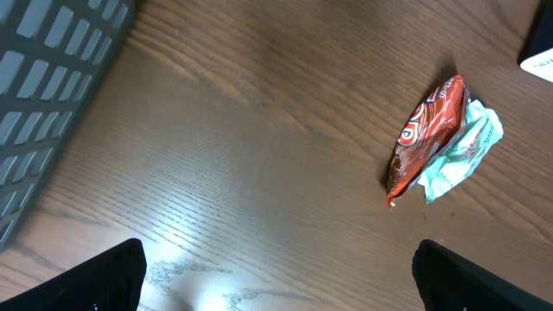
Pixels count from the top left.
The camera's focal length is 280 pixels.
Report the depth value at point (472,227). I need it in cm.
35.8 centimeters
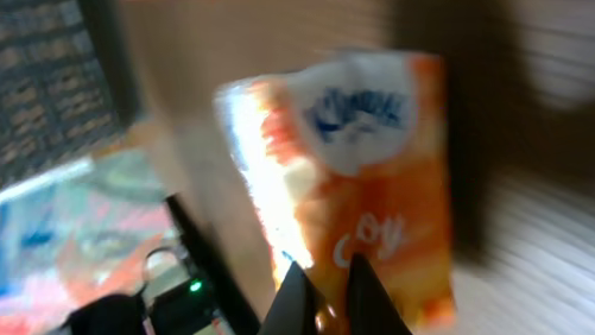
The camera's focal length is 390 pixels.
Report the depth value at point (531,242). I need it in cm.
8.9 centimeters
